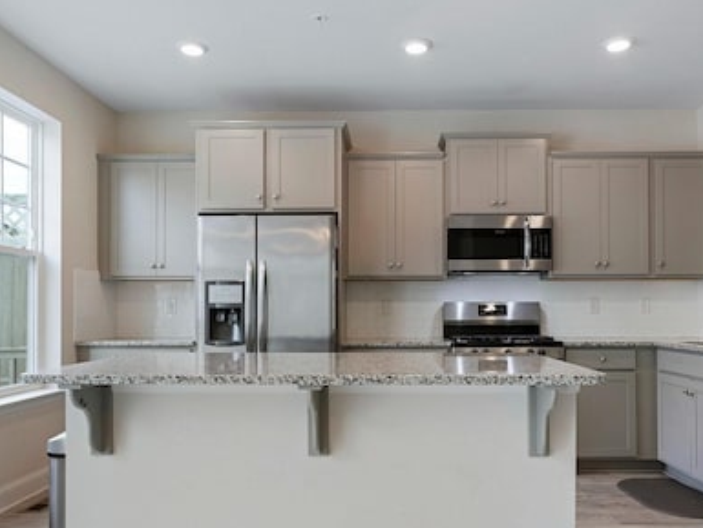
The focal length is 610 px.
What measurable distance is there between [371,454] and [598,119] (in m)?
3.67

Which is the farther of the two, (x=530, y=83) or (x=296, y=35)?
(x=530, y=83)

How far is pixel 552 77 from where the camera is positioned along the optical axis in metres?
4.07

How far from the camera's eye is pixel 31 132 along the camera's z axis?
404 cm

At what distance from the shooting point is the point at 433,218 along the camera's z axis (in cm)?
449

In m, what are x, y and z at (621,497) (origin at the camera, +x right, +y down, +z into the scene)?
(1.61, 1.39, 3.49)

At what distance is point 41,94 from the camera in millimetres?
3879

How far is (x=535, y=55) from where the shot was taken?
12.2 feet

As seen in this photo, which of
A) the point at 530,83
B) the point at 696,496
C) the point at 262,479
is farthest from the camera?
the point at 530,83

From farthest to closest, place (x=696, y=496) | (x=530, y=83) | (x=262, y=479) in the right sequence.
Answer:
(x=530, y=83) → (x=696, y=496) → (x=262, y=479)

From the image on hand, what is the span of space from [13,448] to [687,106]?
512cm

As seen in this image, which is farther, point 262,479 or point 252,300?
point 252,300

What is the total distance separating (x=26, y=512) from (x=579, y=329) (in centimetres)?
387

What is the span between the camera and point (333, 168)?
4.24 meters

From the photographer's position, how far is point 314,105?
4657mm

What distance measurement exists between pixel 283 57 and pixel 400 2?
96 cm

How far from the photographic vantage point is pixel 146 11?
10.7 ft

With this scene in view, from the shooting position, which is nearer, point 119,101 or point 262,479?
point 262,479

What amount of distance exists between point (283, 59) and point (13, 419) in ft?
8.60

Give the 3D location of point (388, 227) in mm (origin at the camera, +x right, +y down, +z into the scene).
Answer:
(274, -265, 4508)

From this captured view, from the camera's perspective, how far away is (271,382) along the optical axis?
6.05 feet

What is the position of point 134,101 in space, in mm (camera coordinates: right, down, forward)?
(-1612, -1203, 4679)

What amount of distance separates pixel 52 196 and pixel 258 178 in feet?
4.37
